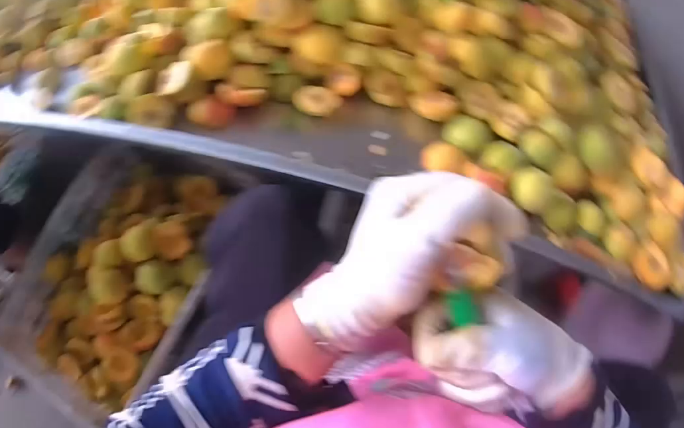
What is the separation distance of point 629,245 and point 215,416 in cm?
62.4

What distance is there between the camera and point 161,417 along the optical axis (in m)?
0.261

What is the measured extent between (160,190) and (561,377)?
734mm

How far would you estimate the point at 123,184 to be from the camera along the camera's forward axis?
87.7 centimetres

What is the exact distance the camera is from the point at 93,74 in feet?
1.925

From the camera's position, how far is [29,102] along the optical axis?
0.627 meters

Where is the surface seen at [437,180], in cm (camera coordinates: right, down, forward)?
(5.9, -2.1, 24.9)

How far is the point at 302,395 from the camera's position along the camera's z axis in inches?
10.73

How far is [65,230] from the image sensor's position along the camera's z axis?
0.684m

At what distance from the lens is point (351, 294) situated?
0.893 ft

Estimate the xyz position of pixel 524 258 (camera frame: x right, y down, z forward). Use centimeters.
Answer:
(31.8, 6.5, 65.6)

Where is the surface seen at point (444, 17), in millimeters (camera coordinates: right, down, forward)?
(159, -290, 540)

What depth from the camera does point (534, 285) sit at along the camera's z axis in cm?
65.5

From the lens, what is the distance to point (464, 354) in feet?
0.806
